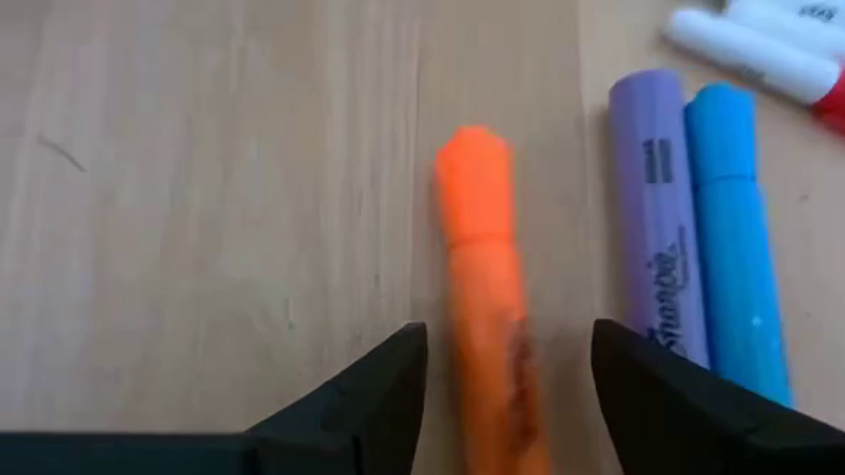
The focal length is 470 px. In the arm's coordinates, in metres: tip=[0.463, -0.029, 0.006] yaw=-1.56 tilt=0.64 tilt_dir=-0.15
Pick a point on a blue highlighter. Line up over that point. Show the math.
Blue highlighter: at (734, 235)
Spot straight below the gripper: (506, 339)
Offset right in the image ~ 0.051 m
Offset up in the image ~ 0.022 m
Image right, in the arm's axes = (cos(yaw), sin(yaw)) = (cos(-1.56), sin(-1.56)) = (0.011, -1.000)
Image up, in the arm's axes = (-sin(yaw), cos(yaw)) = (1.000, 0.011)
Move = offset right * image right + offset up * image up = 0.051 * (0.011, -1.000) + 0.022 * (1.000, 0.011) = (0.023, -0.051) m
New position = tip + move = (0.463, -0.029) + (0.023, -0.051) = (0.486, -0.080) m
Distance to move = sqrt(0.023**2 + (-0.051)**2) = 0.056 m
Lined up before the move (within 0.02 m)? 0.056 >= 0.02, so no
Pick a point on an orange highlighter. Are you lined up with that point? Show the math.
Orange highlighter: at (487, 329)
Spot straight below the gripper: (506, 339)
Offset right in the image ~ -0.006 m
Offset up in the image ~ 0.001 m
Image right, in the arm's axes = (cos(yaw), sin(yaw)) = (cos(-1.56), sin(-1.56)) = (0.011, -1.000)
Image up, in the arm's axes = (-sin(yaw), cos(yaw)) = (1.000, 0.011)
Move = offset right * image right + offset up * image up = -0.006 * (0.011, -1.000) + 0.001 * (1.000, 0.011) = (0.001, 0.006) m
New position = tip + move = (0.463, -0.029) + (0.001, 0.006) = (0.464, -0.023) m
Distance to move = sqrt(0.001**2 + 0.006**2) = 0.006 m
Lined up (within 0.02 m)? 0.006 < 0.02, so yes
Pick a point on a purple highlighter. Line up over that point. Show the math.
Purple highlighter: at (652, 215)
Spot straight below the gripper: (506, 339)
Offset right in the image ~ 0.031 m
Offset up in the image ~ 0.027 m
Image right, in the arm's axes = (cos(yaw), sin(yaw)) = (cos(-1.56), sin(-1.56)) = (0.011, -1.000)
Image up, in the arm's axes = (-sin(yaw), cos(yaw)) = (1.000, 0.011)
Move = offset right * image right + offset up * image up = 0.031 * (0.011, -1.000) + 0.027 * (1.000, 0.011) = (0.027, -0.031) m
New position = tip + move = (0.463, -0.029) + (0.027, -0.031) = (0.490, -0.060) m
Distance to move = sqrt(0.027**2 + (-0.031)**2) = 0.041 m
Lined up before the move (within 0.02 m)? 0.041 >= 0.02, so no
